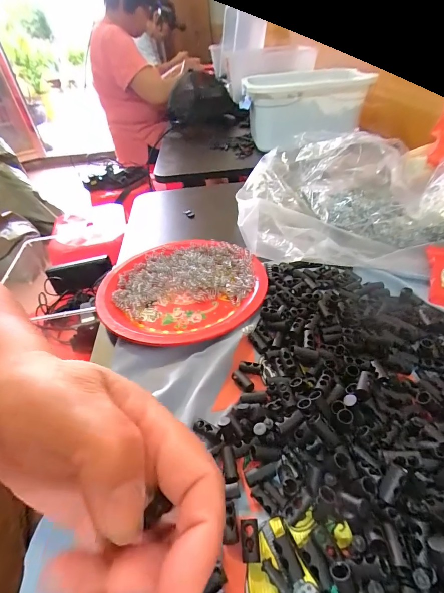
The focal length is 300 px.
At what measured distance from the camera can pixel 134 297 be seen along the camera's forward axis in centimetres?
30.8

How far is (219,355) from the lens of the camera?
242 mm

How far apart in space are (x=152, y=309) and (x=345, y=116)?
0.578 metres

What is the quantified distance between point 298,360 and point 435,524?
11.2cm

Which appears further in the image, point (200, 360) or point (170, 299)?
point (170, 299)

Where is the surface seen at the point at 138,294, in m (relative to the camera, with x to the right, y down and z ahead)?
(-0.086, -0.002, 0.311)

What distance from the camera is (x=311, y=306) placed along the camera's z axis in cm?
26.8

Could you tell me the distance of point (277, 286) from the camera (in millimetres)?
301

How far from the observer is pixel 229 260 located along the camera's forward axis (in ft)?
1.109

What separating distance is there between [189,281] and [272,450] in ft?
0.609

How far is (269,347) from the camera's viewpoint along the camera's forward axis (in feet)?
0.814

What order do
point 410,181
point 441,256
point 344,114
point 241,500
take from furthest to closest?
point 344,114, point 410,181, point 441,256, point 241,500

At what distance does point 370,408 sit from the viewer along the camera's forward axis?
189 millimetres

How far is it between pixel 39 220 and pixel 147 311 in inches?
83.40

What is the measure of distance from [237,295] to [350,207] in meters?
0.198

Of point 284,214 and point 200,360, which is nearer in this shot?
point 200,360

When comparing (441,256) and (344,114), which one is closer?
(441,256)

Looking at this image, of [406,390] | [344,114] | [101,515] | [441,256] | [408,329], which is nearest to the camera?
[101,515]

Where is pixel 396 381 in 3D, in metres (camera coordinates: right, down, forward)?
(0.120, 0.058, 0.210)

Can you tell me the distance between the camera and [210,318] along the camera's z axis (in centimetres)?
28.4

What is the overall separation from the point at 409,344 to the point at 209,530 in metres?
0.198

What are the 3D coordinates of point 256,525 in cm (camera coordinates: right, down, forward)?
(1.8, 12.0, 16.0)

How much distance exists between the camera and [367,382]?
200 millimetres
